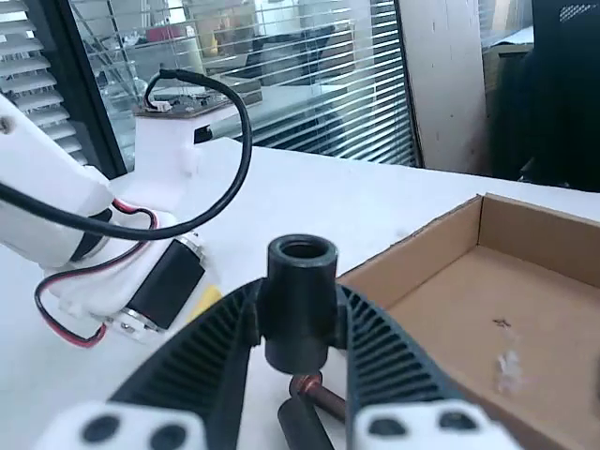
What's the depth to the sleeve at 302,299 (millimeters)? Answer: 110 mm
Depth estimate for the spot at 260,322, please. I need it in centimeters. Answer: 11.7 cm
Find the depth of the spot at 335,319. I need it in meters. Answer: 0.116 m
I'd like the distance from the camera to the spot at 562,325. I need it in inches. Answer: 9.3 in
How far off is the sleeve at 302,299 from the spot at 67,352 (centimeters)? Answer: 23.0 cm
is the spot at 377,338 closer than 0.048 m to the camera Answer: no
